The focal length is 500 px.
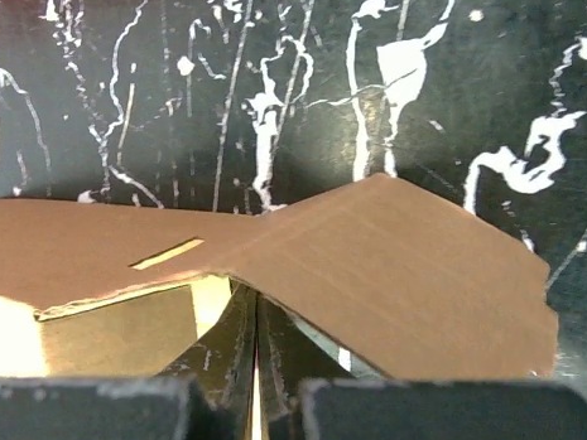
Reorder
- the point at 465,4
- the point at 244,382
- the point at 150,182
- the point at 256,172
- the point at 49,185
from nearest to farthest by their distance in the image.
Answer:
1. the point at 244,382
2. the point at 465,4
3. the point at 256,172
4. the point at 150,182
5. the point at 49,185

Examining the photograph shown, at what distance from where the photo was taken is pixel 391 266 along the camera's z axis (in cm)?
11.9

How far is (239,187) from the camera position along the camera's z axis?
18.2 cm

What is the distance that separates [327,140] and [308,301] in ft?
0.24

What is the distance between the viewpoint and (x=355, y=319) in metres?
0.10

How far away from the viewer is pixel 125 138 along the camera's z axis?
0.20 meters

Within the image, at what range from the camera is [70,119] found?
8.57 inches

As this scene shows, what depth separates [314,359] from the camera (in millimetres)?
89

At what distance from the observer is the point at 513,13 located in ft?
0.42

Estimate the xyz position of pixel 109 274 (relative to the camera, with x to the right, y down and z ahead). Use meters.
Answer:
(-0.047, 0.014, 0.124)

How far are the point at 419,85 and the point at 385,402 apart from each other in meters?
0.12

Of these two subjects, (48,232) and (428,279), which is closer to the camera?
(428,279)

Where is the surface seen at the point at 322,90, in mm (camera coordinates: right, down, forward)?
(9, -41, 157)

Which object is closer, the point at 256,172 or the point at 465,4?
the point at 465,4

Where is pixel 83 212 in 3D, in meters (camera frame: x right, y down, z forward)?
(-0.089, -0.003, 0.205)

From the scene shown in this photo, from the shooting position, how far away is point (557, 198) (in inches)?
5.24

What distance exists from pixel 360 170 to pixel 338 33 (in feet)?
0.14

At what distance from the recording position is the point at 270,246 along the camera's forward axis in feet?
0.37

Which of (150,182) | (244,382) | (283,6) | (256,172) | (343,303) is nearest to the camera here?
(244,382)

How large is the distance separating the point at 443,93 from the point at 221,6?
0.08 m

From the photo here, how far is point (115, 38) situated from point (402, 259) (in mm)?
144

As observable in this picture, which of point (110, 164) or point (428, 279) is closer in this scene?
point (428, 279)

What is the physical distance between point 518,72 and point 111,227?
135 mm
